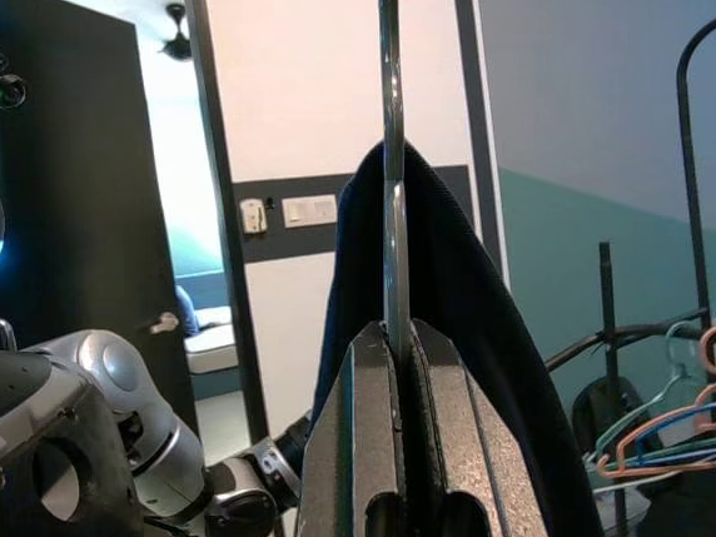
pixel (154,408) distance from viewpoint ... 13.3 in.
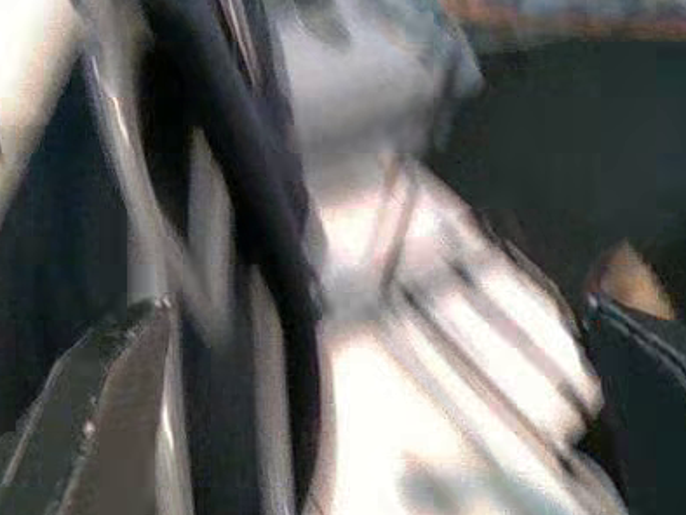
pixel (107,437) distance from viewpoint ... 3.1 in.
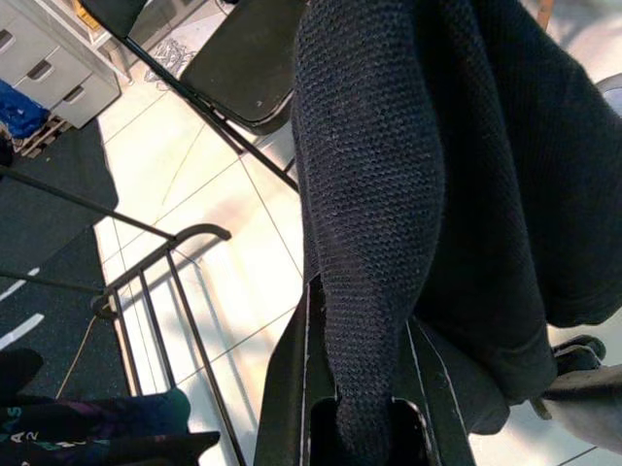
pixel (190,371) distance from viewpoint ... 38.3 in.
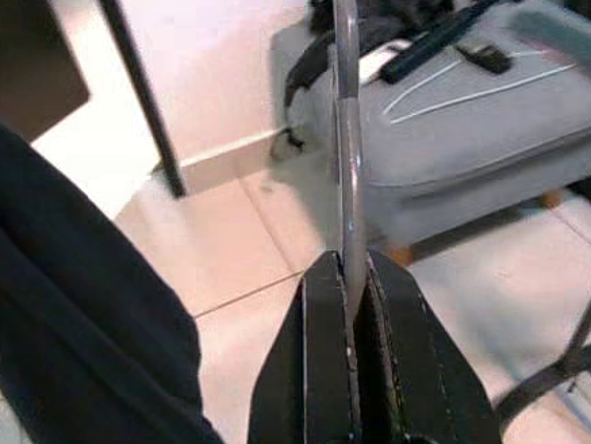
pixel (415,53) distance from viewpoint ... 34.9 in.
